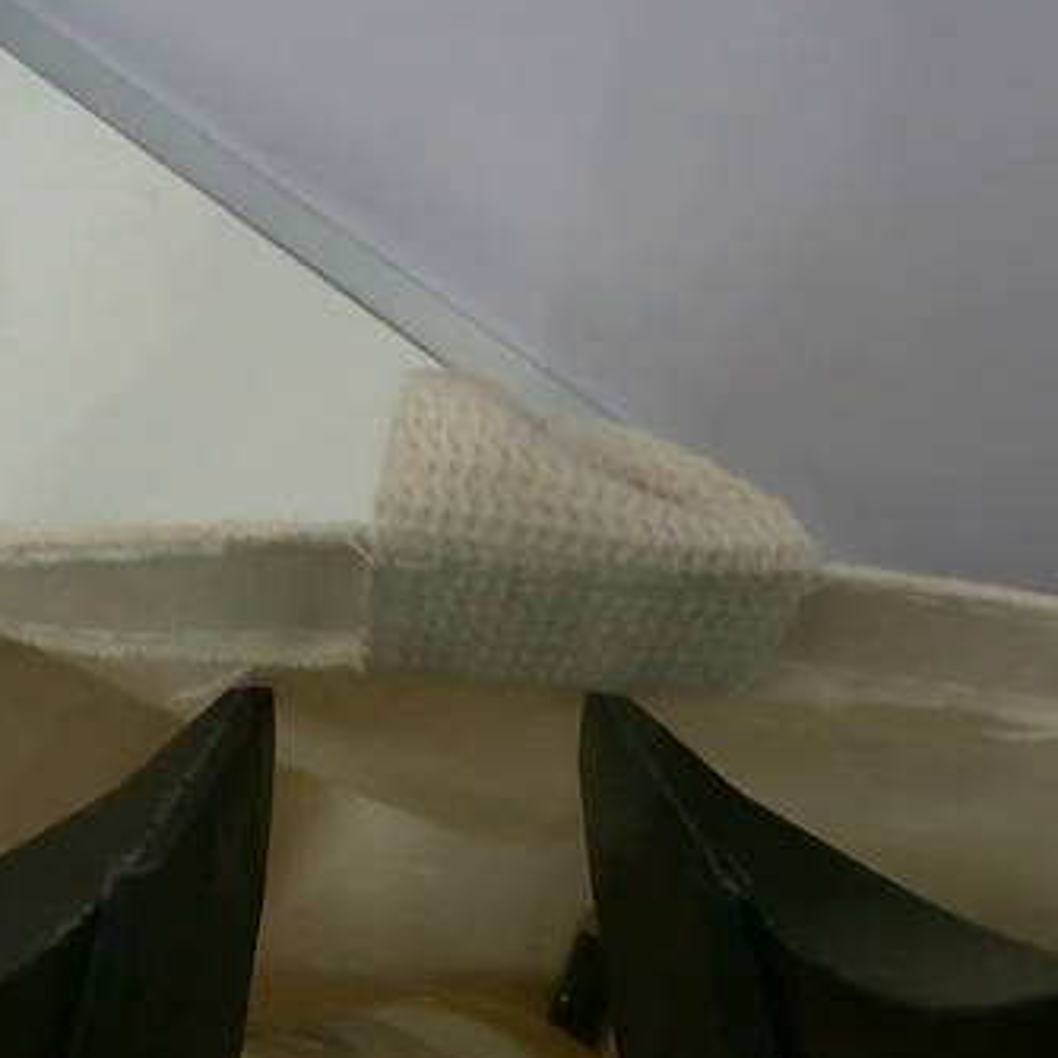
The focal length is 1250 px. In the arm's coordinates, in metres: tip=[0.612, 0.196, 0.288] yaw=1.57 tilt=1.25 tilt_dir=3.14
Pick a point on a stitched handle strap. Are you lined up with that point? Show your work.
Stitched handle strap: pixel (587, 562)
Going straight down, the gripper lands at: (422, 719)
Gap right in the picture ≈ 0.016 m
Gap up in the picture ≈ 0.008 m
Picture right, in the arm's axes = (cos(yaw), sin(yaw)) = (cos(1.57), sin(1.57)) = (0.001, 1.000)
Picture up, in the arm's axes = (-sin(yaw), cos(yaw)) = (-1.000, 0.001)
Move = gap right × picture right + gap up × picture up = 0.016 × (0.001, 1.000) + 0.008 × (-1.000, 0.001) = (-0.008, 0.016) m
Target = tip + move = (0.612, 0.196) + (-0.008, 0.016) = (0.604, 0.212) m
Distance to move = √((-0.008)² + 0.016²) = 0.018 m
Lined up (within 0.02 m)? 0.018 < 0.02, so yes
